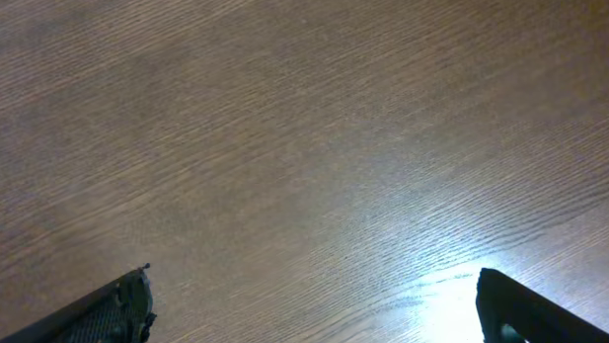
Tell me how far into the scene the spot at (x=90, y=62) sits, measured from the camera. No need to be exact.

About 23 cm.

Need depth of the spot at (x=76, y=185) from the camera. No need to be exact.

About 23 cm.

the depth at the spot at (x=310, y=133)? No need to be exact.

About 25 cm.

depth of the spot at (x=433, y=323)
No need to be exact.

About 28 cm.

